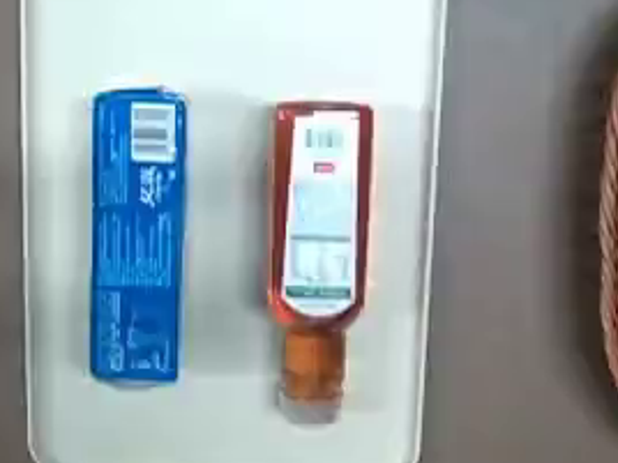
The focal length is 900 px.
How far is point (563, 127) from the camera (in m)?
0.576
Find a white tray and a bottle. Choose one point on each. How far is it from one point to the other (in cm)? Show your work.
White tray: at (238, 12), depth ≈ 56.3 cm
Bottle: at (321, 139), depth ≈ 51.7 cm
Gap across the image ≈ 9.8 cm
Depth gap = 56.3 − 51.7 = 4.6 cm
Straight-line distance = √(gap across the image² + depth gap²) = √(9.8² + 4.6²) = 10.8 cm
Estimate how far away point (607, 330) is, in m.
0.537
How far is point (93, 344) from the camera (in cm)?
54.3
